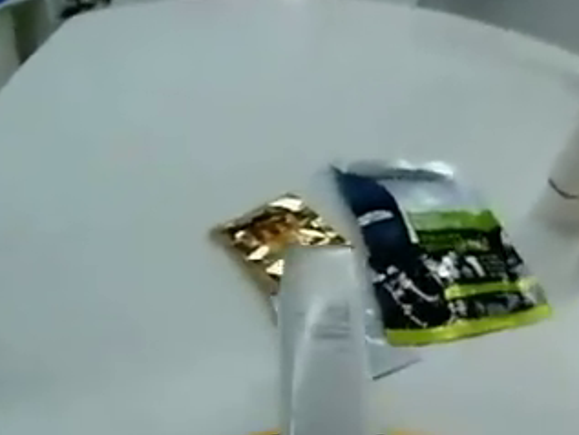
Judging by depth only, is the worktop at x=114, y=187 nearer to the viewer than the white bottle at x=320, y=351?
A) Yes B) No
B
Is it the spot at x=320, y=10 or the green packet at x=452, y=269 that's closer to the camera?
A) the spot at x=320, y=10 B) the green packet at x=452, y=269
B
What's the depth of the spot at x=404, y=300 in this frame?
A) 202 mm B) 28 mm C) 104 mm D) 54 mm
A
